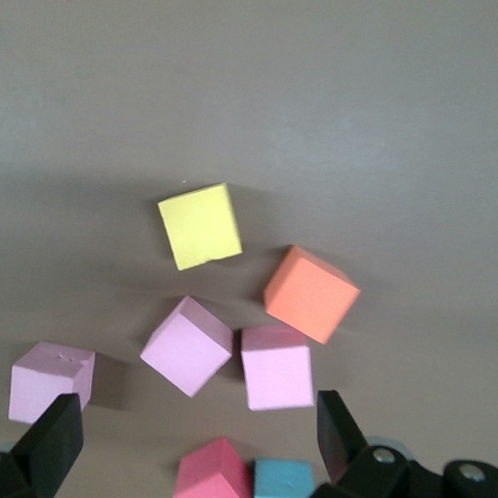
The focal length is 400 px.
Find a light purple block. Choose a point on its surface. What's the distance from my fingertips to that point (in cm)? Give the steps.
Where the fingertips would meet: at (200, 396), depth ≈ 16.4 cm
Light purple block: at (188, 348), depth ≈ 37.2 cm
Ahead = object depth − fingertip depth = 37.2 − 16.4 = 20.8 cm
Right of the fingertips ≈ -2.5 cm
Down from the fingertips ≈ 3.0 cm
Distance = √(ahead² + right² + down²) = √(20.8² + (-2.5)² + 3.0²) = 21.2 cm
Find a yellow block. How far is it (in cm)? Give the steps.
Location: (199, 218)
Opposite edges: (191, 191), (210, 259)
Size in pixels = √((210 − 191)² + (259 − 191)²) = 71 px
Real size ≈ 6.1 cm
Distance from the camera = focal length × real size / size in pixels = 400 × 6.1 / 71 = 34.4 cm
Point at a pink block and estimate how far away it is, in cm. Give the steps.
Location: (52, 368)
Opposite edges: (11, 379), (90, 388)
Size in pixels = √((90 − 11)² + (388 − 379)²) = 80 px
Real size ≈ 7.8 cm
Distance from the camera = focal length × real size / size in pixels = 400 × 7.8 / 80 = 39.0 cm
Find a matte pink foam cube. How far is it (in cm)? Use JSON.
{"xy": [214, 471], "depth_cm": 40.4}
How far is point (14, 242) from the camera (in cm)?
42.0
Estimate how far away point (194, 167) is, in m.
0.395
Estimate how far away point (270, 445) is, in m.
0.449
